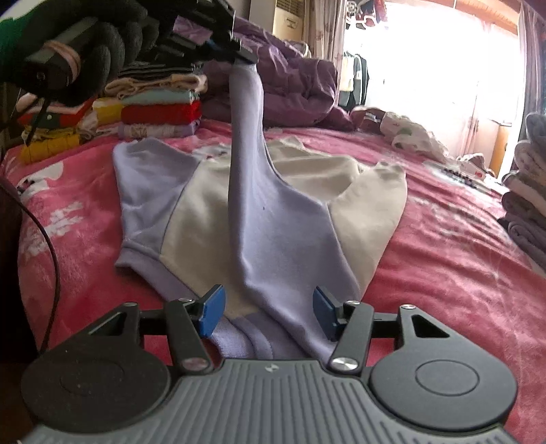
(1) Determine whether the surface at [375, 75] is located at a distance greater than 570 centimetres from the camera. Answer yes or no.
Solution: No.
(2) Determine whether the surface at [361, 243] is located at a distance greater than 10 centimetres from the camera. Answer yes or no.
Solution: Yes.
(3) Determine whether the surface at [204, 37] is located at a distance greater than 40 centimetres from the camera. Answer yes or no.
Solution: Yes.
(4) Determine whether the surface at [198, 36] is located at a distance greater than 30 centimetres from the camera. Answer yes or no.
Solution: Yes.
